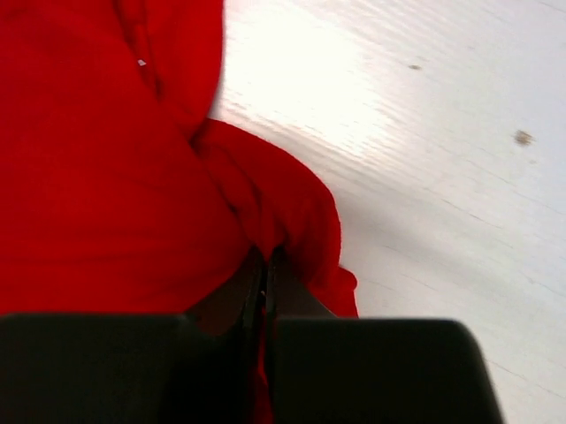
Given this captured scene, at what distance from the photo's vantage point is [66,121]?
0.132 meters

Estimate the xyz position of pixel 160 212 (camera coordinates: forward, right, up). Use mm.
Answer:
(140, -50, 2)

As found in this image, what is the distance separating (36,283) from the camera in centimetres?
14.5

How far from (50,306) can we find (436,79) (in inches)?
7.38

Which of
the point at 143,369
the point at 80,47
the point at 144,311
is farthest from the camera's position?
the point at 144,311

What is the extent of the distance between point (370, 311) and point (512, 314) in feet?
0.221

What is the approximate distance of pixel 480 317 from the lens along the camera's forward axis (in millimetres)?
160

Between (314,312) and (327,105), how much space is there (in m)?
0.090

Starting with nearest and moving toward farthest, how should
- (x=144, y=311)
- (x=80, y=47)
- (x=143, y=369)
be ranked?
(x=143, y=369), (x=80, y=47), (x=144, y=311)

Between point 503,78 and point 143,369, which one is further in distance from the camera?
point 503,78

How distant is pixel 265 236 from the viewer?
141 mm

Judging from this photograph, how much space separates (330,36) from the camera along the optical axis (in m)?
0.135

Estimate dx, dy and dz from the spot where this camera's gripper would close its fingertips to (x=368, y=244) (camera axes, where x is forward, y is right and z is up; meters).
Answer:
(0.002, 0.043, 0.005)

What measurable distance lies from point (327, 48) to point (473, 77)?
61mm

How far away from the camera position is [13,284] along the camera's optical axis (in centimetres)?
14.5

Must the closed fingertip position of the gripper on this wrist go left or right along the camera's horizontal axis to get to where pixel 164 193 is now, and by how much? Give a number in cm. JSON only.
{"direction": "left", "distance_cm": 4.2}

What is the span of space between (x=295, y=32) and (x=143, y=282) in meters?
0.119

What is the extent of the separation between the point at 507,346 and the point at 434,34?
0.475 ft

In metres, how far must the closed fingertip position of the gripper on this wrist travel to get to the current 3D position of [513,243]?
0.109

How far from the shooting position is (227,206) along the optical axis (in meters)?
0.142

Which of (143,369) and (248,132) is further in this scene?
(248,132)

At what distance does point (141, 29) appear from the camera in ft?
0.424

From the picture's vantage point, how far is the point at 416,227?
0.151 metres

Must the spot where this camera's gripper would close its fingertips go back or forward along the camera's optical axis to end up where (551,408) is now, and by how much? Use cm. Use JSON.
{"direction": "forward", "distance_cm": 2.1}

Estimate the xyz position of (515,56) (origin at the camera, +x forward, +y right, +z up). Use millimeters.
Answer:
(138, 93, 65)

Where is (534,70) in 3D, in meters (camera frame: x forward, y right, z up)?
(0.139, 0.102, 0.060)

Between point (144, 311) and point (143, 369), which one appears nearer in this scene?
point (143, 369)
